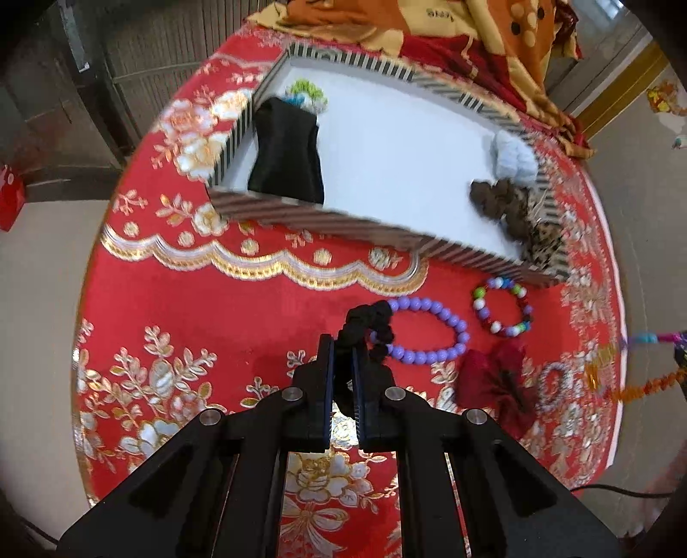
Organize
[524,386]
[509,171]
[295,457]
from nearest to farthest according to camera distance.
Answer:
[295,457], [524,386], [509,171]

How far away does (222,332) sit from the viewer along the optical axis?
159 mm

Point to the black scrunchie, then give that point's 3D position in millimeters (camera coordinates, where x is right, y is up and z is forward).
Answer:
(365, 322), at (12, -19, 120)

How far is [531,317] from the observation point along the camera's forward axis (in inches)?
8.12

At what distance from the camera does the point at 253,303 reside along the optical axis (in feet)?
0.553

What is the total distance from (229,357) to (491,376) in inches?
7.58

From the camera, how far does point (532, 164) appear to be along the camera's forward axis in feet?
0.704

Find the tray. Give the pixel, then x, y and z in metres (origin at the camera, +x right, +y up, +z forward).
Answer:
(387, 234), at (0.031, 0.031, 0.173)

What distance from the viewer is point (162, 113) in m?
0.177

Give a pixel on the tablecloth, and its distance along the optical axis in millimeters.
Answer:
(241, 318), 164 millimeters

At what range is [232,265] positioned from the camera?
0.172 metres

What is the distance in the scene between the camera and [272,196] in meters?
0.149

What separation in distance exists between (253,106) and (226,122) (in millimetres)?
42

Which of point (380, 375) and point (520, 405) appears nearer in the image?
point (380, 375)

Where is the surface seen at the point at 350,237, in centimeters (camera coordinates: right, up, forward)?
(0.7, 3.1, 18.6)

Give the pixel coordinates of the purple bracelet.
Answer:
[423, 331]

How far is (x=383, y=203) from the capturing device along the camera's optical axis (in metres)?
0.207

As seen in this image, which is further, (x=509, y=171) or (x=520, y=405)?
(x=509, y=171)

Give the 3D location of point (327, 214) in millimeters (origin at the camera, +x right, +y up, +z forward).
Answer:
(-8, 40, 158)

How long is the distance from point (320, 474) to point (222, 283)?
147 mm

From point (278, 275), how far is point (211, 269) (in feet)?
0.157
